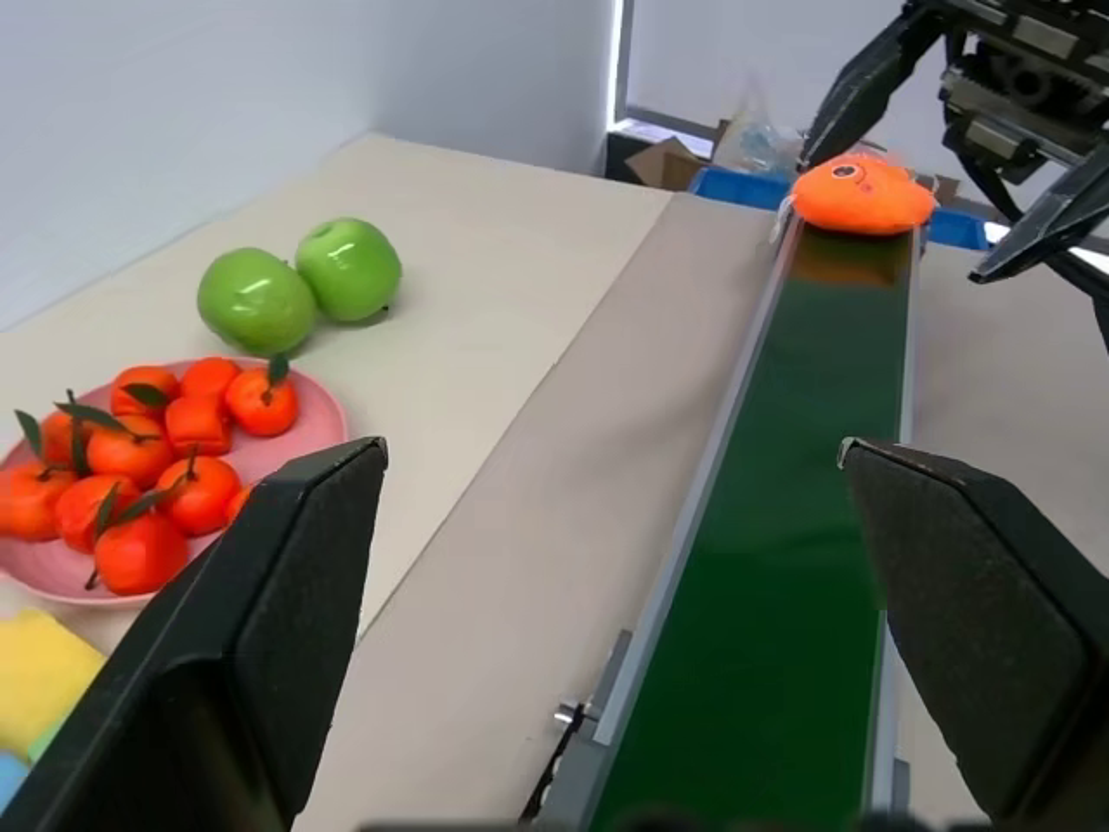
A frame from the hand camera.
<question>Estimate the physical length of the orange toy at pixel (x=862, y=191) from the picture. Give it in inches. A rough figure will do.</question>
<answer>4 in</answer>
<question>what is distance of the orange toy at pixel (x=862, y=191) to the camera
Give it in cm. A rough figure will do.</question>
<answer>50 cm</answer>
